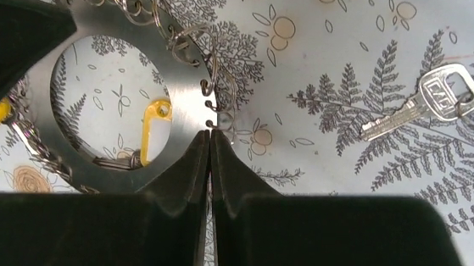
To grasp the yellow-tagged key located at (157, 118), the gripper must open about 1.7 cm.
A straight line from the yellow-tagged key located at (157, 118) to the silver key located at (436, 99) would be 14.3 cm long.
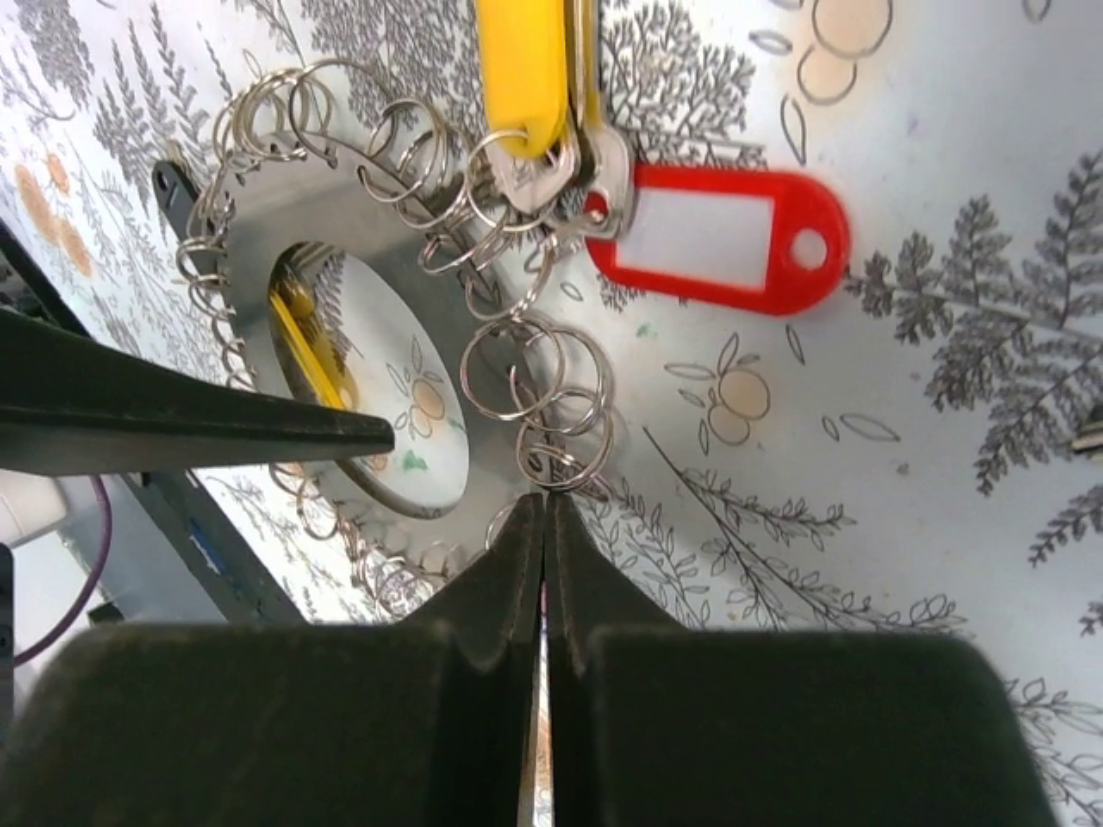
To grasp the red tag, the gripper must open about 2.1 cm.
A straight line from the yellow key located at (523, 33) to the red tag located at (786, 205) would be 5.3 cm long.
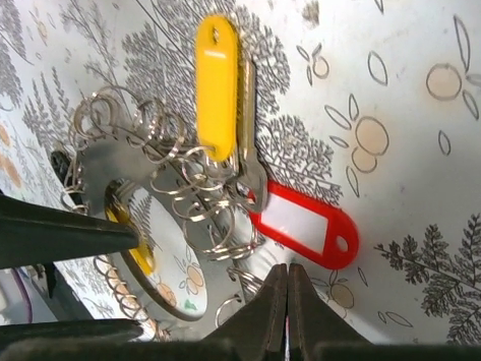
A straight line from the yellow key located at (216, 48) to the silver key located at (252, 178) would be 4.5 cm long.
